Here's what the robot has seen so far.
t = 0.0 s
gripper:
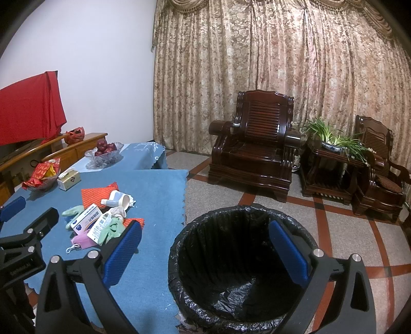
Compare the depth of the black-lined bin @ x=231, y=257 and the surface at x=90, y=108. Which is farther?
That's the surface at x=90, y=108.
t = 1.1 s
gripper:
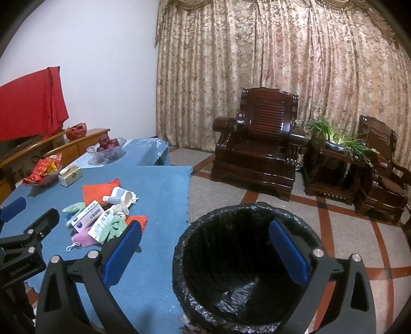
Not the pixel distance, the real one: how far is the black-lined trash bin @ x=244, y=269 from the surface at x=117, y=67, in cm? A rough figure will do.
256 centimeters
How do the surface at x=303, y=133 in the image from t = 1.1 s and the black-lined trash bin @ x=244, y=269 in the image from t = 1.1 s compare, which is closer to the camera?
The closer one is the black-lined trash bin @ x=244, y=269 in the image from t = 1.1 s.
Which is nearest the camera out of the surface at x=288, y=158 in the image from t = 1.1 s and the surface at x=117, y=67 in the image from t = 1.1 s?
Going with the surface at x=288, y=158 in the image from t = 1.1 s.
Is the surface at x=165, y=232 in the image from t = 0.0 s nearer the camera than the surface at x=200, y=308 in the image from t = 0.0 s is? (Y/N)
N
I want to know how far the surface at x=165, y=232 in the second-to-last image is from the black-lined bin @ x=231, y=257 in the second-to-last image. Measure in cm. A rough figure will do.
Estimated: 23 centimeters.
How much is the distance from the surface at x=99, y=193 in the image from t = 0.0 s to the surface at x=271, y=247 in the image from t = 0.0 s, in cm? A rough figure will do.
Estimated: 55 centimeters.
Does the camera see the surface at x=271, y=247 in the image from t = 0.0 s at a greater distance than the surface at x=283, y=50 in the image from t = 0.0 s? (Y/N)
N
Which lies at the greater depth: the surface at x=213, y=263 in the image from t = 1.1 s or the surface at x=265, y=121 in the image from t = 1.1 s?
It's the surface at x=265, y=121 in the image from t = 1.1 s.
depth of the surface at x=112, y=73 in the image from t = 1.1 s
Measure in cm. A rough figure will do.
Roughly 155 centimeters.
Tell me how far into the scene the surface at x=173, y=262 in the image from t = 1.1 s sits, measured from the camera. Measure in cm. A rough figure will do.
Roughly 27 centimeters.
